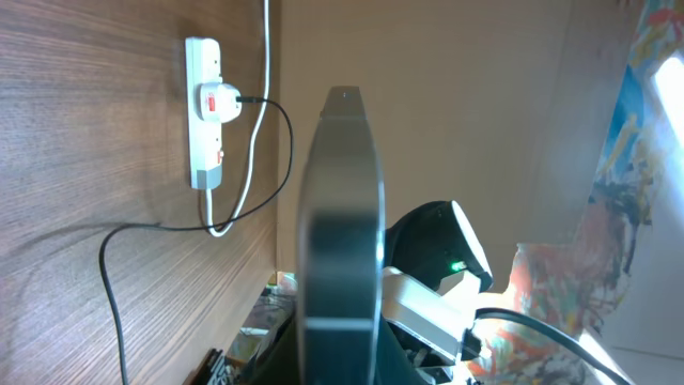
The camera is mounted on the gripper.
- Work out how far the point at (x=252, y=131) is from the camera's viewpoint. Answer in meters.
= 0.701
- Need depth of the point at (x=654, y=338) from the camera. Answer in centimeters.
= 255.9
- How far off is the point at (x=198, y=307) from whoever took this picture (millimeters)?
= 553
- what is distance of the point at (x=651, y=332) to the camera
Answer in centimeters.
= 254.7
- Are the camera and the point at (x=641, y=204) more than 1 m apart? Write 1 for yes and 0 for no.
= 1
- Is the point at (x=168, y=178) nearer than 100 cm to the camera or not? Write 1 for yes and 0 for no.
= 1
